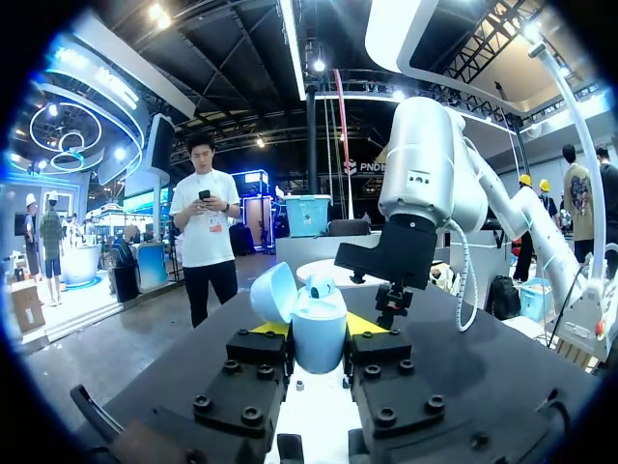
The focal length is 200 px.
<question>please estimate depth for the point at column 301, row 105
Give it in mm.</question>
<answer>5136 millimetres from the camera.</answer>
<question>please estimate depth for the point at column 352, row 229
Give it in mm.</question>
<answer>1419 millimetres from the camera.</answer>
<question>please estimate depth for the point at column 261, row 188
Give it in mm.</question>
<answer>5437 millimetres from the camera.</answer>
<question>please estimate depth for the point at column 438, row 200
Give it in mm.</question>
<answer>190 millimetres from the camera.</answer>
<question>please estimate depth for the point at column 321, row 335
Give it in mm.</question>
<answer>95 millimetres from the camera.</answer>
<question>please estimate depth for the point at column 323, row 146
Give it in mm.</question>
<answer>5278 millimetres from the camera.</answer>
